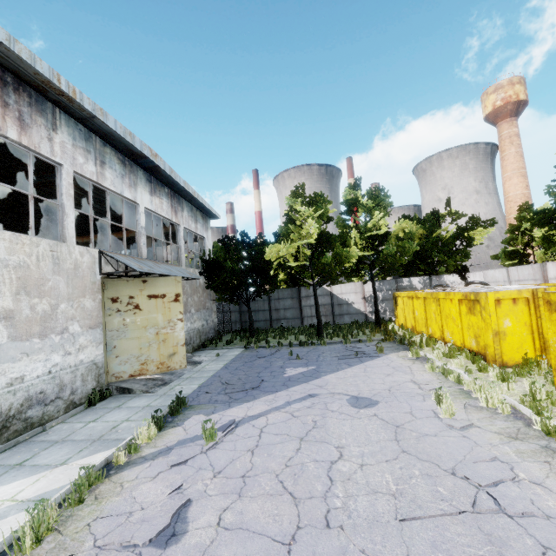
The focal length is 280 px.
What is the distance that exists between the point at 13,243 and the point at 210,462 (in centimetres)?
761

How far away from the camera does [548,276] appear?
15.8 metres

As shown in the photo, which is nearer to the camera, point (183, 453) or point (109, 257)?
point (183, 453)

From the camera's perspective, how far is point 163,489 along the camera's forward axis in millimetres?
4652

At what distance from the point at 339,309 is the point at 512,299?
16227 mm

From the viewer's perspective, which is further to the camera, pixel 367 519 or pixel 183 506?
pixel 183 506

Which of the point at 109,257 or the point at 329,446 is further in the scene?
the point at 109,257

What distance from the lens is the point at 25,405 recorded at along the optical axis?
738cm

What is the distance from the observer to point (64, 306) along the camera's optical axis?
28.9 ft

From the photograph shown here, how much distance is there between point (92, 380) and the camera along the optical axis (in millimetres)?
9617

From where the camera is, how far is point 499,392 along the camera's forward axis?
6.82 m

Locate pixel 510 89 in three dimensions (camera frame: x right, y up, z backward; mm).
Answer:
(46342, 37680, -55438)

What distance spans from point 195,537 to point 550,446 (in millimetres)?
6168

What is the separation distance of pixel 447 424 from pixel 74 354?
10719 millimetres

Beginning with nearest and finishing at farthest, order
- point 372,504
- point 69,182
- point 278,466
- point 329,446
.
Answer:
point 372,504
point 278,466
point 329,446
point 69,182

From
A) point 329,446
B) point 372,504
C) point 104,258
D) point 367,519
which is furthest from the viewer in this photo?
point 104,258

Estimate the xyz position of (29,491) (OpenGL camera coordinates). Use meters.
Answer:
(-4.46, -3.82, -4.98)

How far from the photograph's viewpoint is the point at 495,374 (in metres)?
8.47

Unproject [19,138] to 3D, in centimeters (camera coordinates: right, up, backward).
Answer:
(-731, 394, -786)

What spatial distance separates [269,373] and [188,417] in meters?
4.29

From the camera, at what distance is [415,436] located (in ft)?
18.8

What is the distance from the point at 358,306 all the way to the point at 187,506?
22.8m

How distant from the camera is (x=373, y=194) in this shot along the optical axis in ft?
70.8
